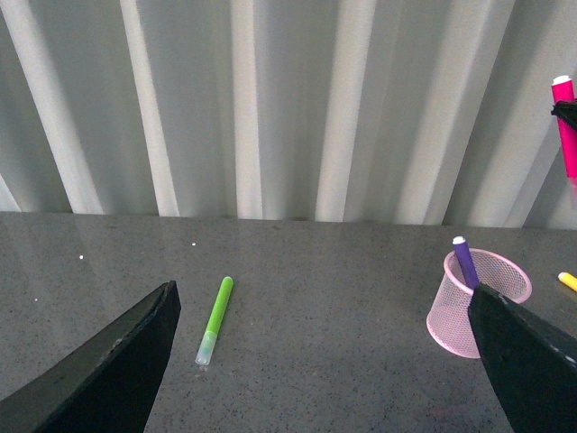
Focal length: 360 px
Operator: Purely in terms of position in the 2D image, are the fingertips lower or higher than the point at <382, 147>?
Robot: Lower.
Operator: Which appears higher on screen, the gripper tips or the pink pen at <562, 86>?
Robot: The pink pen at <562, 86>.
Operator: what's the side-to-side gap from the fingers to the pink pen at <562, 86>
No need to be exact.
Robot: 22 cm right.
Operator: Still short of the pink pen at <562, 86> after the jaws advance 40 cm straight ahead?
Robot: No.
